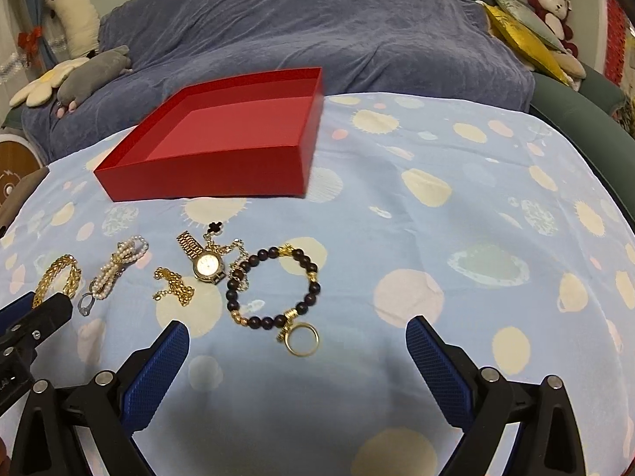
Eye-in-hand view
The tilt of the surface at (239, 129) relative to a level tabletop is 1 deg.
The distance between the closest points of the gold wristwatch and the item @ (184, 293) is 0.9 cm.
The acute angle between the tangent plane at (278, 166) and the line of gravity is 2 deg.
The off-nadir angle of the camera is 40 deg.
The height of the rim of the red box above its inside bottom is 4.7 cm.
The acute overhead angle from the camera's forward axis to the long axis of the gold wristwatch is 51 deg.
